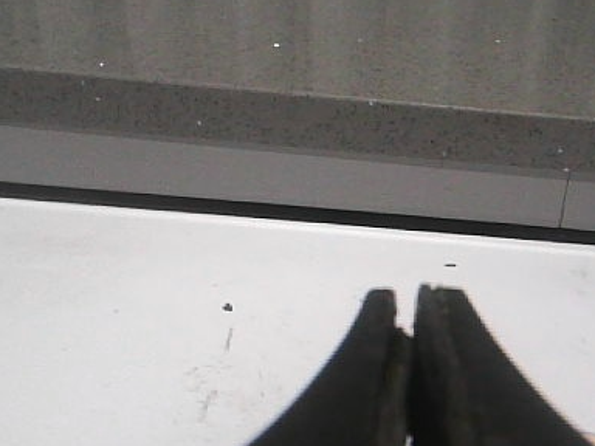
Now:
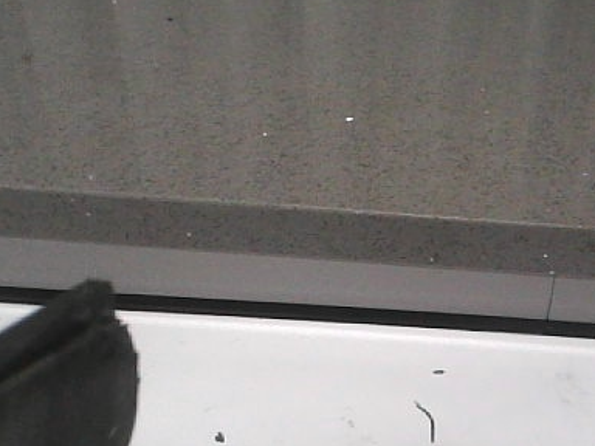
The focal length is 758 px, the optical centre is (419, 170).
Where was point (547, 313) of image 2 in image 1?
[559, 221]
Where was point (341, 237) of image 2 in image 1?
[354, 129]
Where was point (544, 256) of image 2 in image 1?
[559, 152]
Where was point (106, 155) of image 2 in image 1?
[116, 51]
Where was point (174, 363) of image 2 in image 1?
[180, 248]
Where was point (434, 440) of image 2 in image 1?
hidden
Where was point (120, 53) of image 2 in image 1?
out of view
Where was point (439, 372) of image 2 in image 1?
[451, 265]
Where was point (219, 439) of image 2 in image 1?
[227, 308]
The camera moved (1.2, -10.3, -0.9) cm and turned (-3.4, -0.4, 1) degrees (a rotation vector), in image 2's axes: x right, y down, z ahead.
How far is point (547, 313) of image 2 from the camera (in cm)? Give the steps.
Same point in image 1: (559, 221)
Lens distortion: small
Corrected for the turn = (559, 221) rotated by (3.4, 0.4, -1) degrees = (565, 173)
Parallax in y = 173 - 313 = -140 px
Pixels from centre = 173 - 170 = 3 px
Depth = (focal length · move down - pixels from centre · move ahead) / parallax = (758 · (-10.3) - 3 · (-0.9)) / (-140) = (-7807.4 - (-2.7)) / (-140) = -7804.7 / (-140) = 55.7 cm
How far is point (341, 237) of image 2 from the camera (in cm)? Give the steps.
Same point in image 1: (354, 129)
Lens distortion: small
Corrected for the turn = (354, 129) rotated by (3.4, 0.4, -1) degrees = (358, 85)
Parallax in y = 85 - 237 = -152 px
Pixels from centre = 85 - 170 = -85 px
Depth = (focal length · move down - pixels from centre · move ahead) / parallax = (758 · (-10.3) - (-85) · (-0.9)) / (-152) = (-7807.4 - 76.5) / (-152) = -7883.9 / (-152) = 51.9 cm
